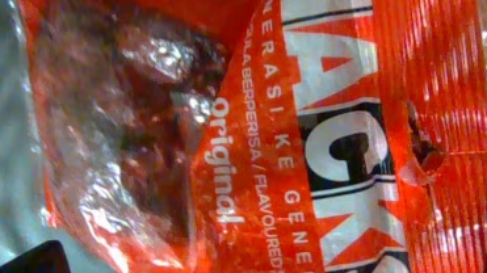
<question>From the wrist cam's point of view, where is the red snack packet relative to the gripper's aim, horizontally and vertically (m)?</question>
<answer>right by 0.000 meters, up by 0.011 meters</answer>
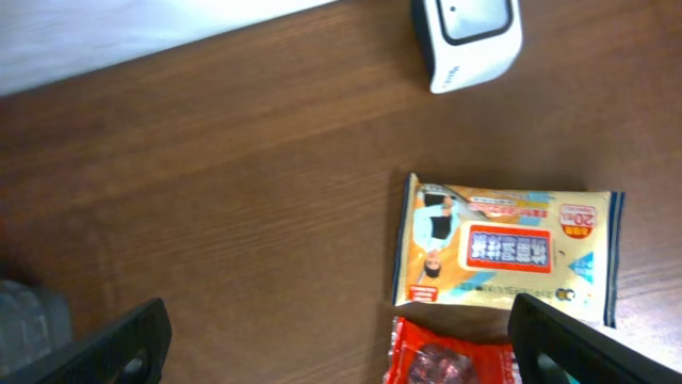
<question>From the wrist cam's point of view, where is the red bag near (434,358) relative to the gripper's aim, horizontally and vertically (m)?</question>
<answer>right by 0.090 meters, down by 0.222 meters</answer>
